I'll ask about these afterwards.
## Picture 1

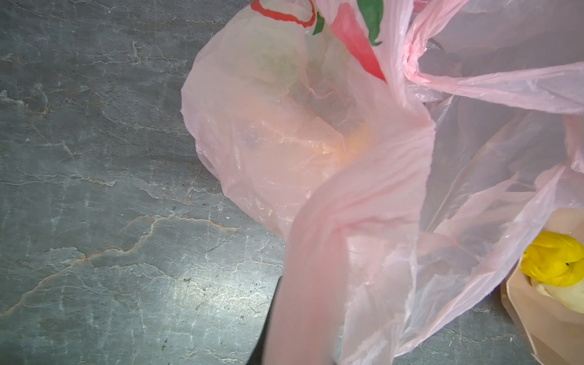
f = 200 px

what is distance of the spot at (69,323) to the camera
17.9 cm
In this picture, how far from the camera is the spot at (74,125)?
19.0 cm
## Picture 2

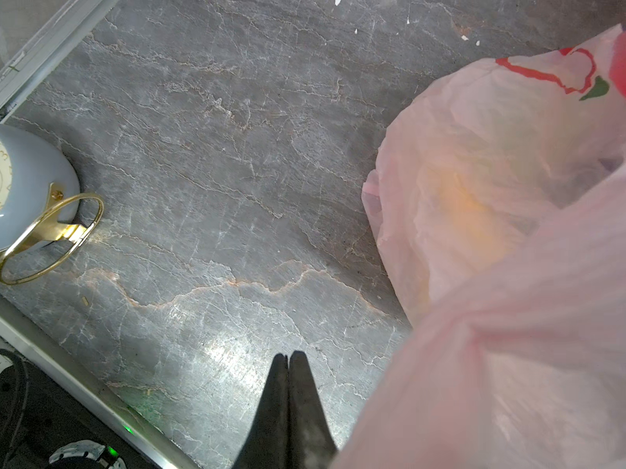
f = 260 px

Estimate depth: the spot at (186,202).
21.7 cm
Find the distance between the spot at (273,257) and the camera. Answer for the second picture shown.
22.7 cm
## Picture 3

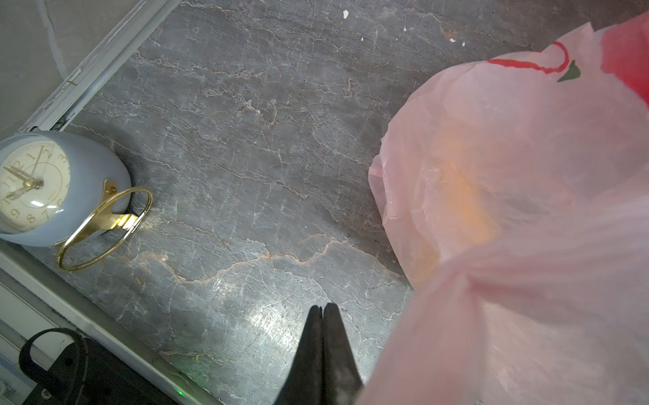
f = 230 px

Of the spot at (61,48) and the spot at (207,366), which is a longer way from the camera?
The spot at (61,48)
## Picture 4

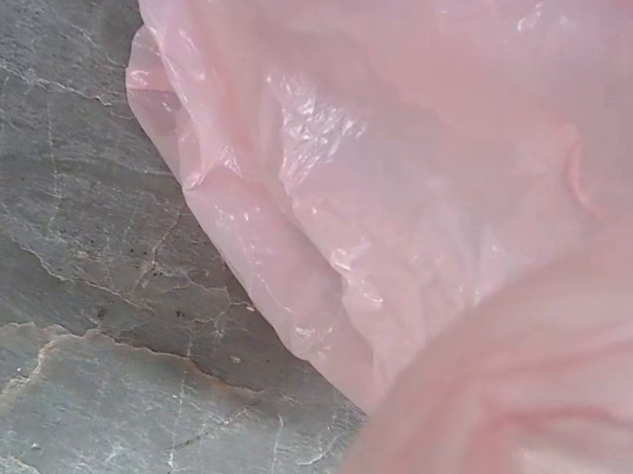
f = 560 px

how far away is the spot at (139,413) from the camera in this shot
19.3 cm
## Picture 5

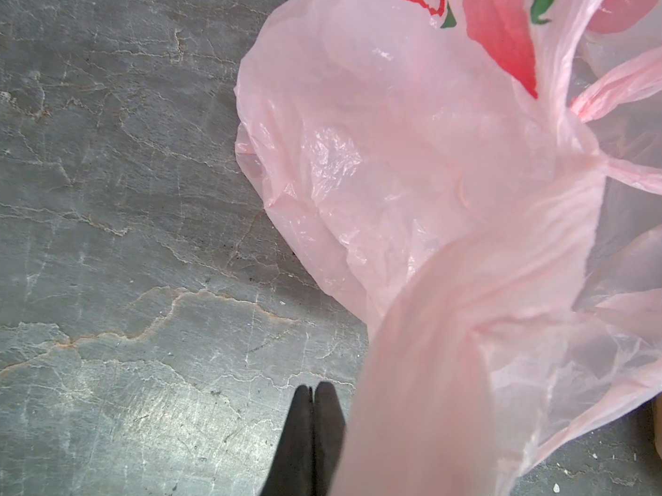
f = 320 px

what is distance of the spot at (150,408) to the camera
19.2 cm
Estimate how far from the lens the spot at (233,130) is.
21.8 cm
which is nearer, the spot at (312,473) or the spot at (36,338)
The spot at (312,473)
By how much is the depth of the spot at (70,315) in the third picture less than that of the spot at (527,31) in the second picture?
8.0 cm
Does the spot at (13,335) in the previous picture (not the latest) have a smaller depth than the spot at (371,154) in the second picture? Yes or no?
Yes
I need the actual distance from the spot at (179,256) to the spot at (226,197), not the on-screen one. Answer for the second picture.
6.1 cm
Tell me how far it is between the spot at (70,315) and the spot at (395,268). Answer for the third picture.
30.2 cm
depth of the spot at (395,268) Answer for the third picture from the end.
23.4 cm
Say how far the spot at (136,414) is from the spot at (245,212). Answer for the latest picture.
13.4 cm
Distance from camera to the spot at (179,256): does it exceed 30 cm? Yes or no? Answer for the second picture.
No
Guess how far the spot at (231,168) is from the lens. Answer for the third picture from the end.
23.2 cm
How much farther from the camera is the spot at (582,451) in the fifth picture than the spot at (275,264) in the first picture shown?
8.6 cm
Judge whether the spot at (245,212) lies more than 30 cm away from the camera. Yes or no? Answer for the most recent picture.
No
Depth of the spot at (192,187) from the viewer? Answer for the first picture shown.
21.2 cm
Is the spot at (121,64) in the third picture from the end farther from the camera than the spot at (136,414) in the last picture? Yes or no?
Yes
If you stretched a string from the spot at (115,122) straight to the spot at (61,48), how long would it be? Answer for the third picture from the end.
13.2 cm
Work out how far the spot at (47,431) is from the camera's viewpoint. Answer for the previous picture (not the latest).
17.9 cm
